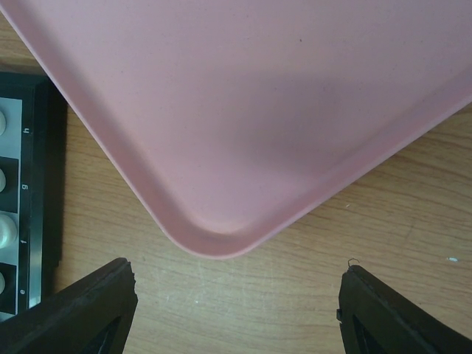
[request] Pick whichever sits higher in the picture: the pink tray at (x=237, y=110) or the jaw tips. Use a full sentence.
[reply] The pink tray at (x=237, y=110) is higher in the picture.
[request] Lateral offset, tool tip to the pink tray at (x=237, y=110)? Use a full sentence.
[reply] The lateral move that lines the hand up with the pink tray is 0.2 centimetres left.
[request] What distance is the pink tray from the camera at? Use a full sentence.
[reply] From the look of it, the pink tray is 15.1 centimetres from the camera.
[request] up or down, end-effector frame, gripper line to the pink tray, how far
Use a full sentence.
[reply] In the gripper's frame, the pink tray sits relative to its pointing line, up or down, at 3.7 centimetres up.
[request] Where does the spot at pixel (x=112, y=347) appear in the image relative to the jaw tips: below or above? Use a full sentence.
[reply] In the image, the spot at pixel (x=112, y=347) is below the jaw tips.
